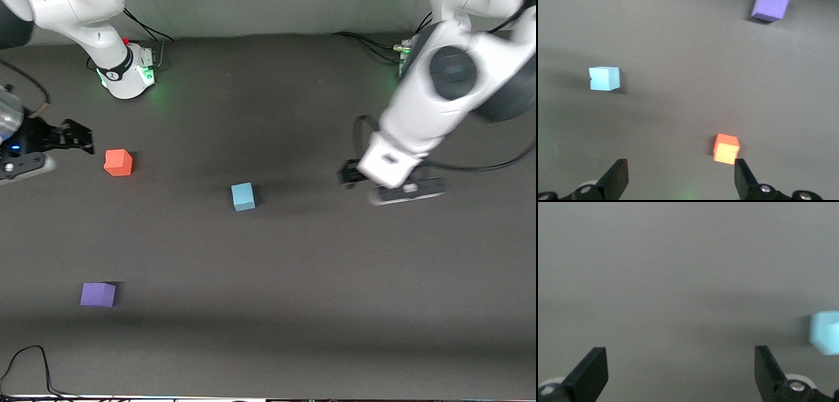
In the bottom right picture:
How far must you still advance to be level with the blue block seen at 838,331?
Around 30.2cm to go.
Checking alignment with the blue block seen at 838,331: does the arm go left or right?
Right, no doubt.
